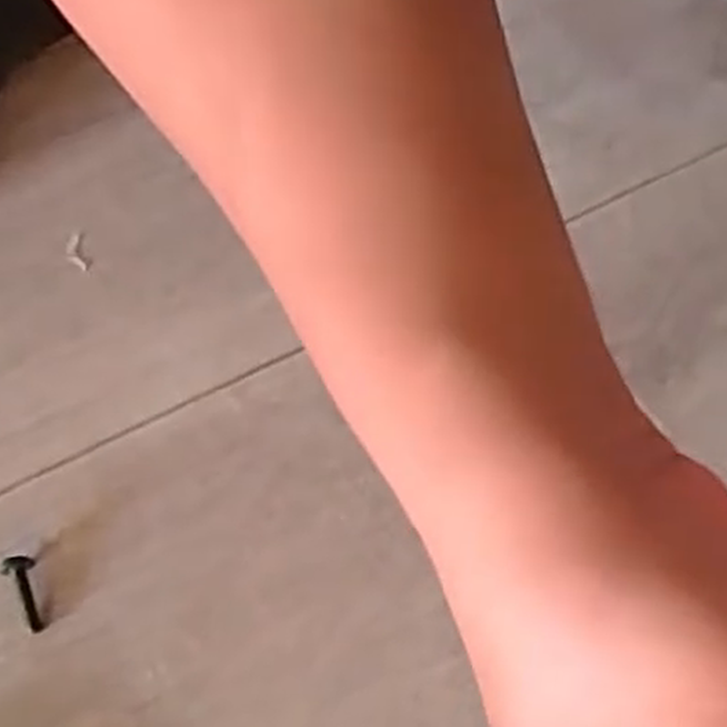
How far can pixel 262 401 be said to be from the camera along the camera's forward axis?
42.1cm

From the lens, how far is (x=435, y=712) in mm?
353

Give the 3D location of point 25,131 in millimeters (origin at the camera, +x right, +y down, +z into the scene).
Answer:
(-148, -99, 494)

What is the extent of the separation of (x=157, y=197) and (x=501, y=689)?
0.343 metres

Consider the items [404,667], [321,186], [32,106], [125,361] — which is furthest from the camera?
[32,106]

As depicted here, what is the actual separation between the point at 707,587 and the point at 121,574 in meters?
0.279

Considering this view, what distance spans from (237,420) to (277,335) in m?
0.042

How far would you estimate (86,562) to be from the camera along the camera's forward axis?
388 millimetres

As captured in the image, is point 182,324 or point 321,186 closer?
point 321,186

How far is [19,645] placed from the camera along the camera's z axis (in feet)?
1.223

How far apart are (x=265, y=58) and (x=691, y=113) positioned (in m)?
0.328

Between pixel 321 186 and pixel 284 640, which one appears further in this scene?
pixel 284 640

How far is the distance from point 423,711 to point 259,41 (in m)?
0.232

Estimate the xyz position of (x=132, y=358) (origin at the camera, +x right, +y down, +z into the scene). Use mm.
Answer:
(-94, 0, 436)

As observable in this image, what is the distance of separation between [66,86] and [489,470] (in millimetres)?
388

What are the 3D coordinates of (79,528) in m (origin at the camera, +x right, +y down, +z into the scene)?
(-0.109, 0.064, 0.396)

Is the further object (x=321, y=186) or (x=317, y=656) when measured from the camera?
(x=317, y=656)

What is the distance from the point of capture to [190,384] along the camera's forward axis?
42.9cm

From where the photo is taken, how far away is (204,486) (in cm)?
40.5

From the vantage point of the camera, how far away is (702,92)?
1.650 feet

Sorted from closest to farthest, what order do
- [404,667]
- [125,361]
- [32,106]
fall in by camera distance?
[404,667]
[125,361]
[32,106]

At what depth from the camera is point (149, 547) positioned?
39.1 cm

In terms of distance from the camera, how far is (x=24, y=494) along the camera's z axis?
404 mm
